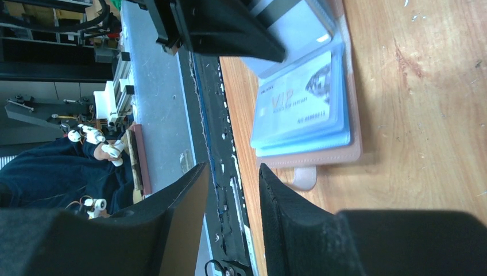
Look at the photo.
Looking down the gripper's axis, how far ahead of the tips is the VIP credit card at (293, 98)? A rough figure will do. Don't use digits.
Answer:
Three inches
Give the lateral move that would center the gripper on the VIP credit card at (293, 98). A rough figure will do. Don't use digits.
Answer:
Two inches to the right
